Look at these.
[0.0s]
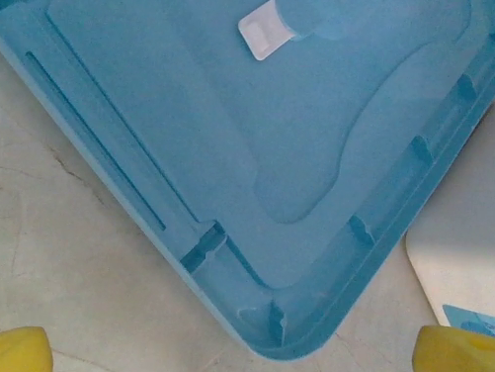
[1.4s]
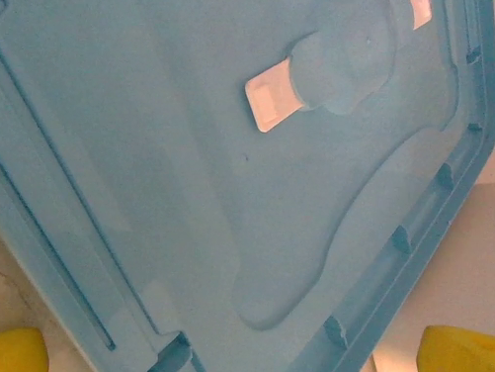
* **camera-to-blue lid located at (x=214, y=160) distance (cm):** 12.7
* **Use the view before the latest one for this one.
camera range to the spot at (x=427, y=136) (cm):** 24.8
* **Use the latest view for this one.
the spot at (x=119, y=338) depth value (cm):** 10.1
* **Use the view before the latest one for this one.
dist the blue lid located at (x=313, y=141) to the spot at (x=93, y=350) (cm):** 13.1
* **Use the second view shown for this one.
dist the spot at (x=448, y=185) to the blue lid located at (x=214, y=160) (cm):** 20.8
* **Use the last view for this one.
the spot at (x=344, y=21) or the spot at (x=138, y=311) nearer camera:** spot at (x=138, y=311)
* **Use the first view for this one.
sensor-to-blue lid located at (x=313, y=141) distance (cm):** 19.1
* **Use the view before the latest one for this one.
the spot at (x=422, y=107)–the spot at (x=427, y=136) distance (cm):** 1.9
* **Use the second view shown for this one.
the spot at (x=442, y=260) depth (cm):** 23.3
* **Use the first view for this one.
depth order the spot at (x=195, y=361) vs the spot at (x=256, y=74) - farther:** spot at (x=256, y=74)
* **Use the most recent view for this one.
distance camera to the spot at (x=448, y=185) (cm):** 27.2
